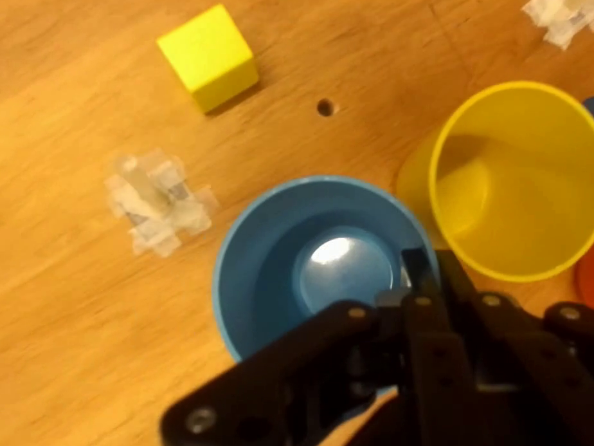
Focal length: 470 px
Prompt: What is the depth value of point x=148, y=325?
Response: The range from the camera to point x=148, y=325 is 24.9 cm.

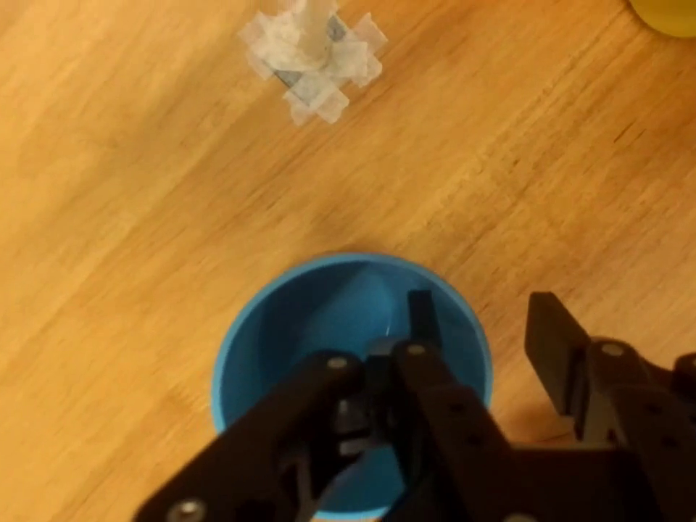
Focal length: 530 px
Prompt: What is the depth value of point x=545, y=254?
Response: The range from the camera to point x=545, y=254 is 22.9 cm.

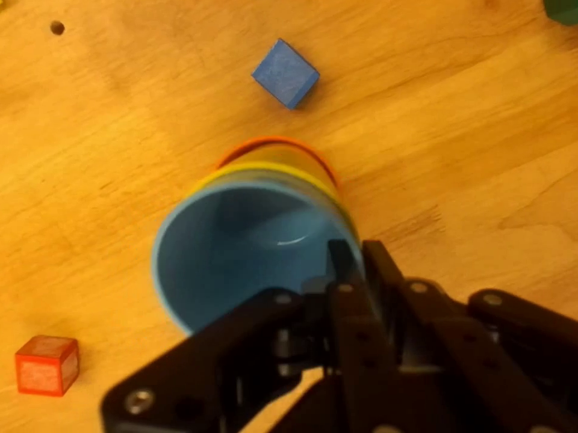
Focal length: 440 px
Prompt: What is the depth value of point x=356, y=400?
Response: The range from the camera to point x=356, y=400 is 7.6 cm.

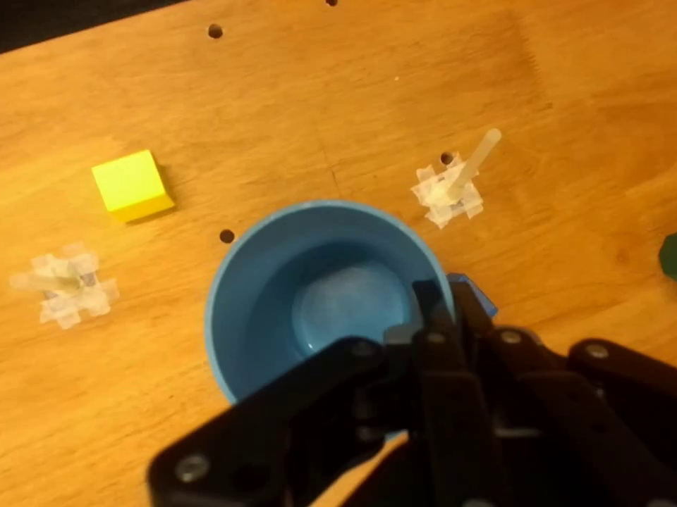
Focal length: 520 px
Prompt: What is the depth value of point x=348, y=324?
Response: The range from the camera to point x=348, y=324 is 22.9 cm.

